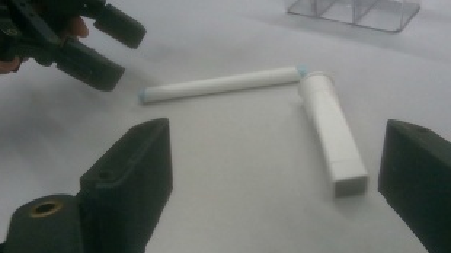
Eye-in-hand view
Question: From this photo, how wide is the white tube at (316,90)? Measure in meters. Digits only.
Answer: 0.019

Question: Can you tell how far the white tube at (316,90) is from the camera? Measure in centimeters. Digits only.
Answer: 21.6

